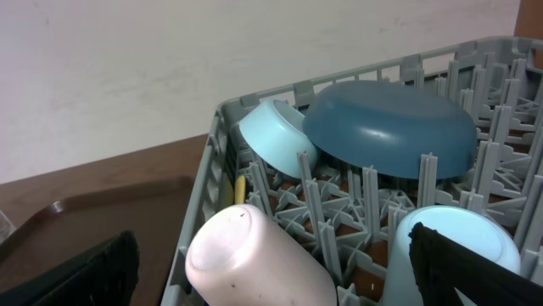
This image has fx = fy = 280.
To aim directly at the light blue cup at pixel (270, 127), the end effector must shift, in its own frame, down.
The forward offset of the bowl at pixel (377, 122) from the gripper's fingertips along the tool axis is 19.1 cm.
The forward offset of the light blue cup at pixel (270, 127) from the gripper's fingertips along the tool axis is 24.0 cm.
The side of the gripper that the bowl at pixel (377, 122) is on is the right.
